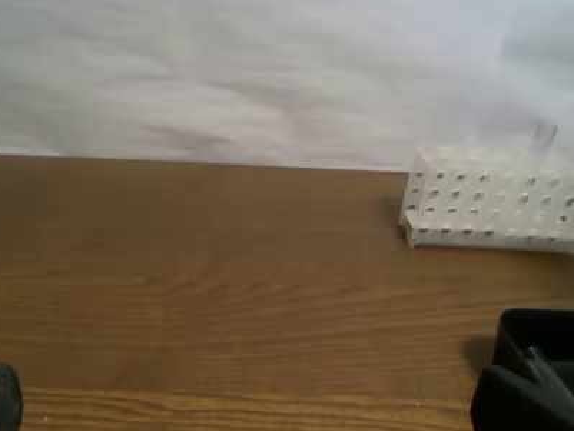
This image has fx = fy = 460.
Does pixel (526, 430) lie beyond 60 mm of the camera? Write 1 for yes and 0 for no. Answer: 1
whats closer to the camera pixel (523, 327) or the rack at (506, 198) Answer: It's pixel (523, 327).
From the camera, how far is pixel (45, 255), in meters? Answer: 0.415 m, roughly.
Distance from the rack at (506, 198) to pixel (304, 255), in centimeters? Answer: Around 20.5 cm, point to point.
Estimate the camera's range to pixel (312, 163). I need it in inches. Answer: Depth: 25.4 in.
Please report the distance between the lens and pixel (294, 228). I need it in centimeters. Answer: Maybe 49.7 cm.
